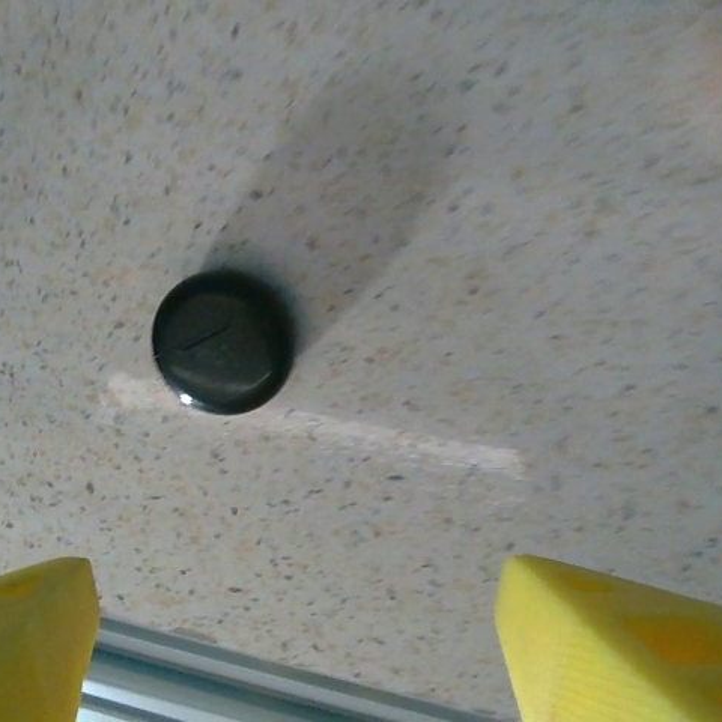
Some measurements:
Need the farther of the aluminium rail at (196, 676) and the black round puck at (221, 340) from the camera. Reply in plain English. The aluminium rail, I'd say.
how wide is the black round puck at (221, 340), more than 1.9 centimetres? Yes
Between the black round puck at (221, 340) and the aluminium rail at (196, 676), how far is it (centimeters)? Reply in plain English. Approximately 17.0 centimetres.
